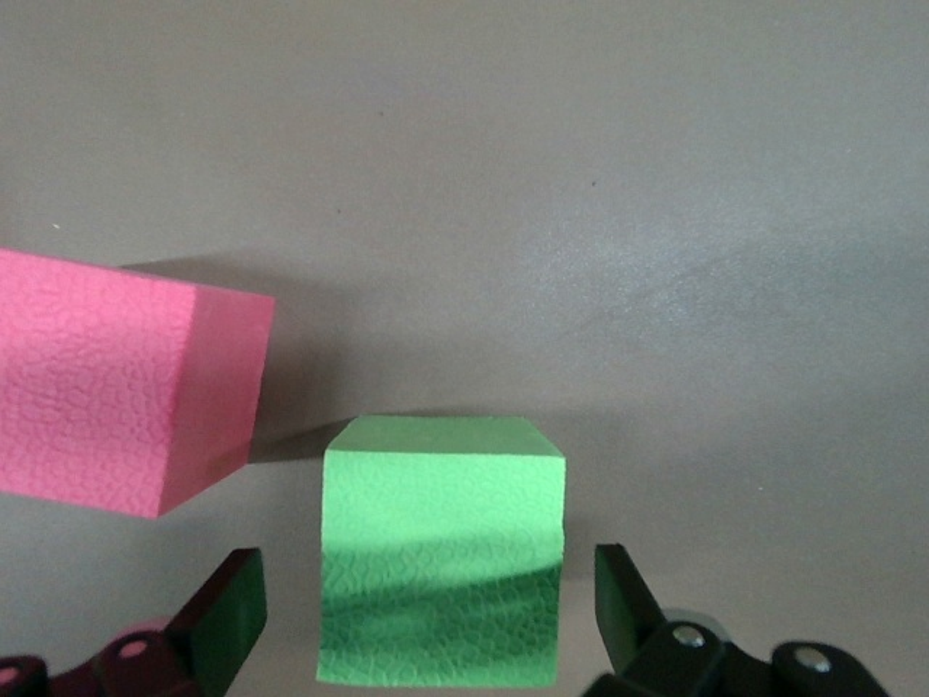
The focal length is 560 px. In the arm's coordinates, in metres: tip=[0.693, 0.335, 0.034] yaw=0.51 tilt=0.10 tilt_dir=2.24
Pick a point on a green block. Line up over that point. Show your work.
Green block: at (440, 559)
Where the gripper would land: (430, 555)
Error right in the picture ≈ 0.004 m
Error up in the picture ≈ 0.008 m
Picture right, in the arm's axes = (cos(yaw), sin(yaw)) = (cos(0.51), sin(0.51)) = (0.873, 0.488)
Picture up, in the arm's axes = (-sin(yaw), cos(yaw)) = (-0.488, 0.873)
Move = error right × picture right + error up × picture up = 0.004 × (0.873, 0.488) + 0.008 × (-0.488, 0.873) = (0.000, 0.009) m
New position = tip + move = (0.693, 0.335) + (0.000, 0.009) = (0.693, 0.344) m
Length of the move = √(0.000² + 0.009²) = 0.009 m
Already lined up (within 0.02 m)? 0.009 < 0.02, so yes
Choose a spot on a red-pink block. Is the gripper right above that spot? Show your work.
Red-pink block: at (124, 385)
Where the gripper would land: (430, 555)
Error right in the picture ≈ -0.074 m
Error up in the picture ≈ 0.053 m
Picture right, in the arm's axes = (cos(yaw), sin(yaw)) = (cos(0.51), sin(0.51)) = (0.873, 0.488)
Picture up, in the arm's axes = (-sin(yaw), cos(yaw)) = (-0.488, 0.873)
Move = error right × picture right + error up × picture up = -0.074 × (0.873, 0.488) + 0.053 × (-0.488, 0.873) = (-0.090, 0.010) m
New position = tip + move = (0.693, 0.335) + (-0.090, 0.010) = (0.603, 0.345) m
Length of the move = √((-0.090)² + 0.010²) = 0.091 m
Lined up (within 0.02 m)? 0.091 ≥ 0.02, so no
